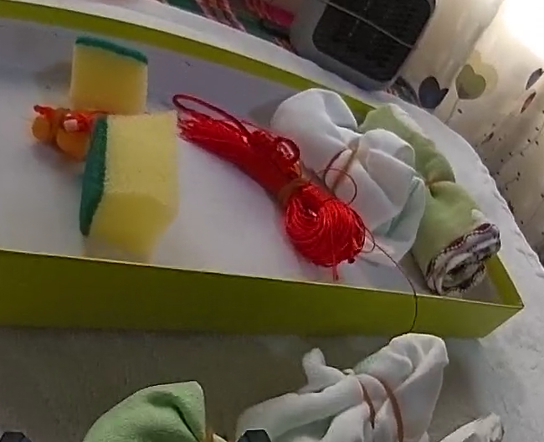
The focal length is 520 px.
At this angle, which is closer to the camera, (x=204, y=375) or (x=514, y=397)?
(x=204, y=375)

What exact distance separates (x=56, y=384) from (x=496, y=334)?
271mm

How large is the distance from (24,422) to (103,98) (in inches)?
4.88

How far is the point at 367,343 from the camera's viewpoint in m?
0.219

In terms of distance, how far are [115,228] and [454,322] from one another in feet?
0.552

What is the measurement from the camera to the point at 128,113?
193mm

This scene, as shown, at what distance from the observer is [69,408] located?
128 mm

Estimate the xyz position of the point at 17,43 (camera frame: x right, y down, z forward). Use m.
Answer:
(-0.110, -0.086, 0.206)

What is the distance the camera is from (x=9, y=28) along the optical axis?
20.1cm

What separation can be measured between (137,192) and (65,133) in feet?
0.164

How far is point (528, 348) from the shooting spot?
325 millimetres

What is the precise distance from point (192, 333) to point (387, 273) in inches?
4.86

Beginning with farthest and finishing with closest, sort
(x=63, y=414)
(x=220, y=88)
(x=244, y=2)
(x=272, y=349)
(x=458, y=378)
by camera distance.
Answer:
(x=244, y=2) → (x=220, y=88) → (x=458, y=378) → (x=272, y=349) → (x=63, y=414)

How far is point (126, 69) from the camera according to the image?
19.1cm

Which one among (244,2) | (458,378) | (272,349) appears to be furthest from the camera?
(244,2)

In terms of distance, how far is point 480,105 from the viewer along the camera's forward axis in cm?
74.5

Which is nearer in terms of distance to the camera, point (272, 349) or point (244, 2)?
point (272, 349)

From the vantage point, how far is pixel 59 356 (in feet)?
0.451

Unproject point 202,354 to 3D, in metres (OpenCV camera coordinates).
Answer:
(-0.023, 0.044, 0.167)

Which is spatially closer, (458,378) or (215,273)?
(215,273)

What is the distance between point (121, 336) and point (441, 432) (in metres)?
0.151

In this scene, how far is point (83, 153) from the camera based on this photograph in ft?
0.608

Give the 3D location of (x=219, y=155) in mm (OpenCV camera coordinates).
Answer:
(-24, -31, 241)
